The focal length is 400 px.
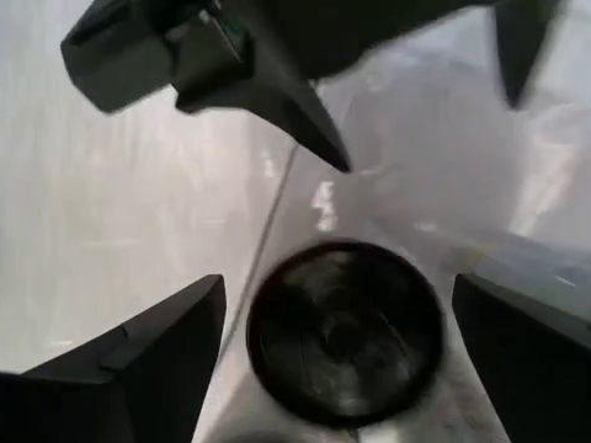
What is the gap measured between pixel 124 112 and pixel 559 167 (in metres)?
0.29

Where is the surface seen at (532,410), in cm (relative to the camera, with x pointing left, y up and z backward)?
(-4.5, -3.6, -7.4)

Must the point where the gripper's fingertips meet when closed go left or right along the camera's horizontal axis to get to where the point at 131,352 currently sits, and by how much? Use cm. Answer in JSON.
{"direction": "left", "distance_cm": 4.0}

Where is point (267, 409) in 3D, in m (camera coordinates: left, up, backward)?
(0.020, -0.134, -0.284)

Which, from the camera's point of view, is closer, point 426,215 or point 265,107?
point 265,107

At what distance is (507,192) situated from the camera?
25.3 cm

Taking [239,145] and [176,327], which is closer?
[176,327]

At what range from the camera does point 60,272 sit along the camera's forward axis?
299 millimetres

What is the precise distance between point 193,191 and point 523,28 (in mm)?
216

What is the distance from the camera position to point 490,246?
25.6 cm

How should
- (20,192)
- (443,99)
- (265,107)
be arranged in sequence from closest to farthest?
1. (265,107)
2. (443,99)
3. (20,192)

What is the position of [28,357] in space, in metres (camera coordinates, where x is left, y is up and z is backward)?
(0.204, -0.104, -0.307)

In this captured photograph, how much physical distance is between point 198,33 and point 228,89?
18 mm

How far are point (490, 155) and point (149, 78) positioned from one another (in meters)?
0.22

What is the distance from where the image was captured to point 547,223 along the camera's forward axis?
251 mm

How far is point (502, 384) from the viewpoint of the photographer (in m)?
0.08

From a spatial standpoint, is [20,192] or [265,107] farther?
[20,192]

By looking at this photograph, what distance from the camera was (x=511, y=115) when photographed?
25.0 cm

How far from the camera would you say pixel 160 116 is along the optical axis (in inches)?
11.11

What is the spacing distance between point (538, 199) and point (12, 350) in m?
0.39

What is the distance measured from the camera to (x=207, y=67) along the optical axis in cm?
11.6

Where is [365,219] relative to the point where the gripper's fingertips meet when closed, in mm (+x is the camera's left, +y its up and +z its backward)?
(-33, 20, -158)

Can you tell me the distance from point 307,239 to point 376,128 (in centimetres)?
8.7

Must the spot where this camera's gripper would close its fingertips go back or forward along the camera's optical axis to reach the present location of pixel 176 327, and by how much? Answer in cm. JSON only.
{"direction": "back", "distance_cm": 3.3}

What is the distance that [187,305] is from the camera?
0.274 ft

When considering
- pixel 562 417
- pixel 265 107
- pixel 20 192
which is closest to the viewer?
pixel 562 417

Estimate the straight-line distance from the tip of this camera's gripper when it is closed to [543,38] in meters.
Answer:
0.10
